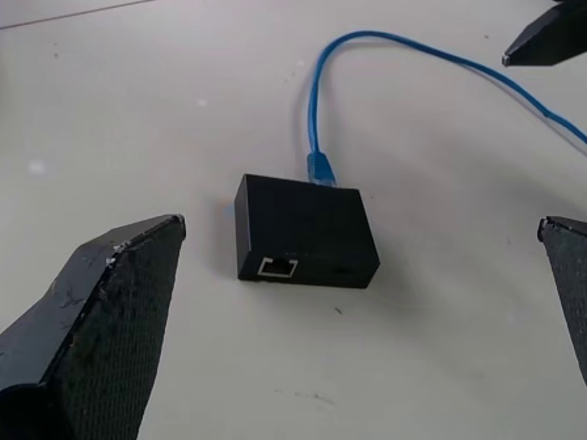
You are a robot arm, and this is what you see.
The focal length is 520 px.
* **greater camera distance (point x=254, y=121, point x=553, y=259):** Point x=254, y=121
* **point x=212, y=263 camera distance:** 21 cm
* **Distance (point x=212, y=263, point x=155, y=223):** 11 cm
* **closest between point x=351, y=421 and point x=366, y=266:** Point x=351, y=421
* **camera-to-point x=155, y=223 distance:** 9 cm
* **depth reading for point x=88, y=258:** 8 cm
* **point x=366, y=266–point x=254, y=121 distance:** 11 cm
